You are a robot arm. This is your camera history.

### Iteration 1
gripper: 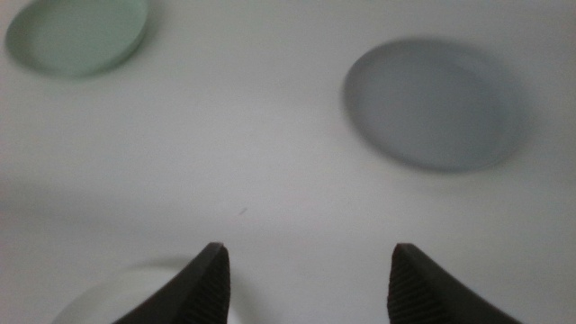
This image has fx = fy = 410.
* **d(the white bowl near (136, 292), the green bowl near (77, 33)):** 32.6 cm.

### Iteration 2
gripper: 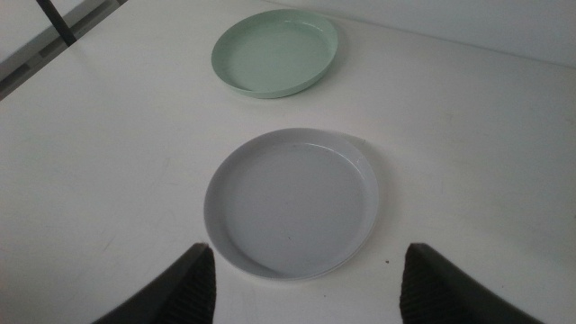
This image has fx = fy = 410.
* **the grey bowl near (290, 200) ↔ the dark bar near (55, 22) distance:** 51.9 cm.
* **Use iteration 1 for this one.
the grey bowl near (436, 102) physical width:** 18.7 cm.
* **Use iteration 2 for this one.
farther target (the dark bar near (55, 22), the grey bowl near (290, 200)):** The dark bar.
